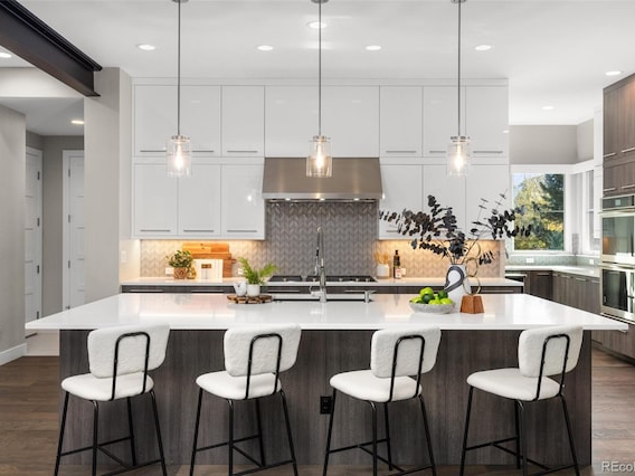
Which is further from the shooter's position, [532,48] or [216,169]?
[216,169]

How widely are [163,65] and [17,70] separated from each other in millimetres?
1451

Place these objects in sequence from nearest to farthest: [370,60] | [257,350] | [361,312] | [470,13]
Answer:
1. [257,350]
2. [361,312]
3. [470,13]
4. [370,60]

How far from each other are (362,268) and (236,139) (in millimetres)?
1852

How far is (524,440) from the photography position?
9.74 ft

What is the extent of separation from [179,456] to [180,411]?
0.26 m

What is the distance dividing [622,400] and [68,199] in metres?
6.93

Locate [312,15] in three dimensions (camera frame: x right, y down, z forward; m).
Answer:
(-0.04, -1.59, 4.41)

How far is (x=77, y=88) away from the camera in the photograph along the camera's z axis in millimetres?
5555

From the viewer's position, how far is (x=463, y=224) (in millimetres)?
6096

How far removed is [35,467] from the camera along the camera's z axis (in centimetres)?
350

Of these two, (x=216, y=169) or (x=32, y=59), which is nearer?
(x=32, y=59)

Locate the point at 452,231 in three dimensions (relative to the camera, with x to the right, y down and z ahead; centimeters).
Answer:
(78, -4, 358)

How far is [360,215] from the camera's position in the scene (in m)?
6.45

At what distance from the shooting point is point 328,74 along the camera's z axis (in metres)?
5.95

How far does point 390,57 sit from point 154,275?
3237 millimetres

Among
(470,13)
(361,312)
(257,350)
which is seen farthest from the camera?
(470,13)

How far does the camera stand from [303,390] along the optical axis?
11.7 feet

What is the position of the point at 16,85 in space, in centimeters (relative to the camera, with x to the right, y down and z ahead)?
(-286, -145, 587)

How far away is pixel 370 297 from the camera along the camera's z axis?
417 cm

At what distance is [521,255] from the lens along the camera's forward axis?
8.62 m

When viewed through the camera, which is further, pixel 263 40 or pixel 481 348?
pixel 263 40

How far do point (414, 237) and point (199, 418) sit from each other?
3.33m
